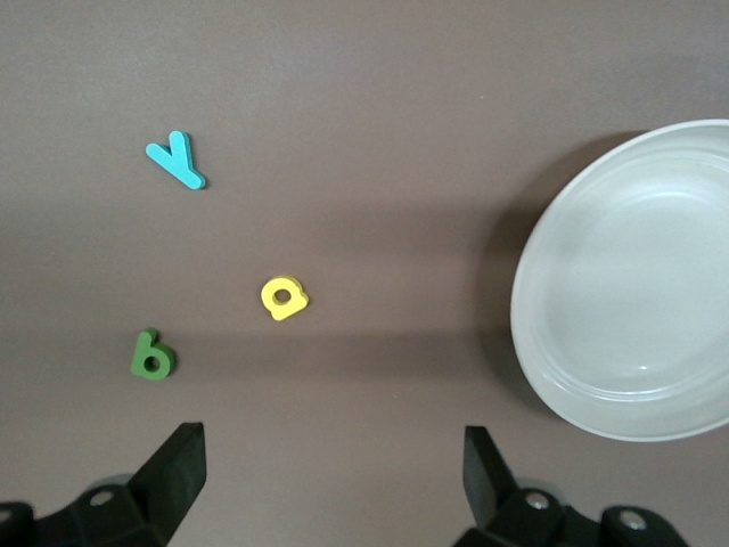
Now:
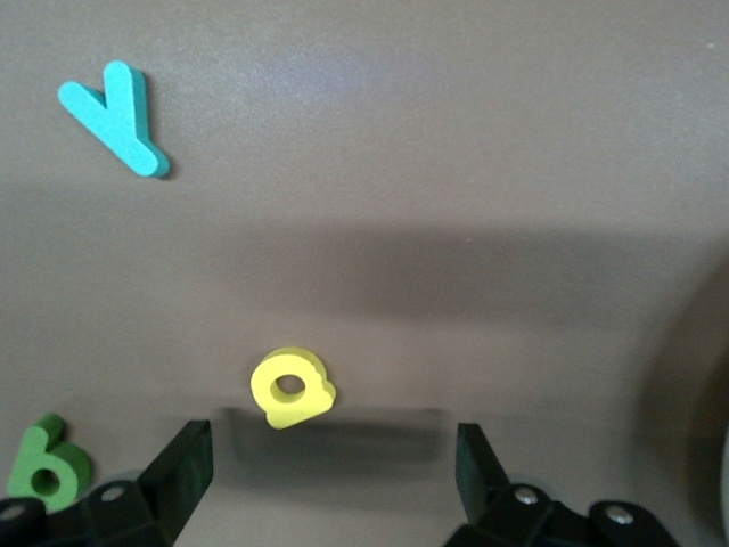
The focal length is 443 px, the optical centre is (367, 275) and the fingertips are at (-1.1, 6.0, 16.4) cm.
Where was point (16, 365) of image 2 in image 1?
[128, 300]
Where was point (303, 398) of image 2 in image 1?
[290, 302]
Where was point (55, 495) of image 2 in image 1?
[157, 371]
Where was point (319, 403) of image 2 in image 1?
[299, 304]
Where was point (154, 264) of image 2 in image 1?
[201, 237]
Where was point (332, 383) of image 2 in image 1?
[305, 293]
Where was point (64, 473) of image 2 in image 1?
[162, 358]
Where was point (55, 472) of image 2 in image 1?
[157, 358]
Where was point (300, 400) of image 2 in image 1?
[288, 303]
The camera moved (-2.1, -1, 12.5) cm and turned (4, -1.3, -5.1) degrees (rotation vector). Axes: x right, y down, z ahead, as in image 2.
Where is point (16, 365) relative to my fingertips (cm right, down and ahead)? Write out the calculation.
Match in image 1: (128, 300)
Lens distortion: small
Without the rotation = (128, 300) rotated by (-4, 1.3, 5.1) degrees = (137, 310)
Disparity in x = 137 - 16 = 121 px
Pixels from centre = 137 - 367 = -230 px
Depth = (focal length * move right - pixels from centre * move ahead) / disparity = (443 * (-2.1) - (-230) * 12.5) / 121 = (-930.3 - (-2875)) / 121 = 1944.7 / 121 = 16.1 cm
Right of the camera = (x - centre x) * depth / focal length = (16 - 367) * 16.1 / 443 = -12.8 cm
Down from the camera = (y - centre y) * depth / focal length = (365 - 275) * 16.1 / 443 = 3.3 cm
Offset = (right, down, depth) - fingertips = (-12.8, 3.3, 16.1) - (-1.1, 6.0, 16.4) = (-11.7, -2.7, -0.3) cm
Between the fingers? no
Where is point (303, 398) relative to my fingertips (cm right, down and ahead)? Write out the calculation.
Match in image 1: (290, 302)
Lens distortion: small
Without the rotation = (290, 302) rotated by (-4, 1.3, 5.1) degrees = (296, 326)
Disparity in y = 326 - 398 = -72 px
Pixels from centre = 326 - 275 = 51 px
Depth = (focal length * move down - pixels from centre * move ahead) / disparity = (443 * (-1) - 51 * 12.5) / (-72) = (-443 - 637.5) / (-72) = -1080.5 / (-72) = 15.0 cm
Right of the camera = (x - centre x) * depth / focal length = (303 - 367) * 15.0 / 443 = -2.2 cm
Down from the camera = (y - centre y) * depth / focal length = (398 - 275) * 15.0 / 443 = 4.2 cm
Offset = (right, down, depth) - fingertips = (-2.2, 4.2, 15.0) - (-1.1, 6.0, 16.4) = (-1.1, -1.8, -1.4) cm
Between the fingers? no
